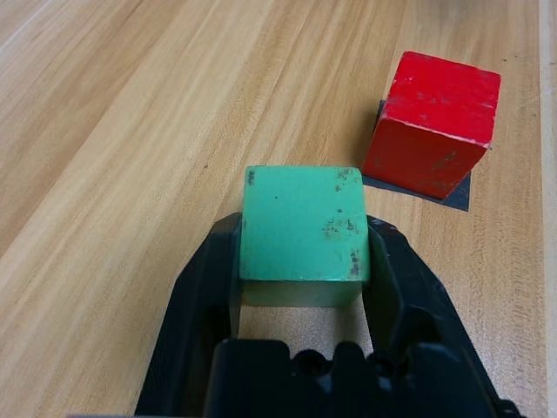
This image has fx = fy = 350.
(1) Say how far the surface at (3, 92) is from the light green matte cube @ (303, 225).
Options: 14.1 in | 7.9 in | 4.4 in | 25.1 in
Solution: 7.9 in
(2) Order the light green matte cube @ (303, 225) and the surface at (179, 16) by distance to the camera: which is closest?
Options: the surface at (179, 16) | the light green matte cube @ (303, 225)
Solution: the light green matte cube @ (303, 225)
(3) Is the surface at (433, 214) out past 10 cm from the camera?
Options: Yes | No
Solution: Yes
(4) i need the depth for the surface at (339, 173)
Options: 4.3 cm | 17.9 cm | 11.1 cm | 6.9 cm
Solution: 11.1 cm
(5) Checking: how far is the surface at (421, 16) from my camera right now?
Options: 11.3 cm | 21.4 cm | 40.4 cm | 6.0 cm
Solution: 21.4 cm
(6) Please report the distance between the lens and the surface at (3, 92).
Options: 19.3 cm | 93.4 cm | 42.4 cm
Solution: 19.3 cm
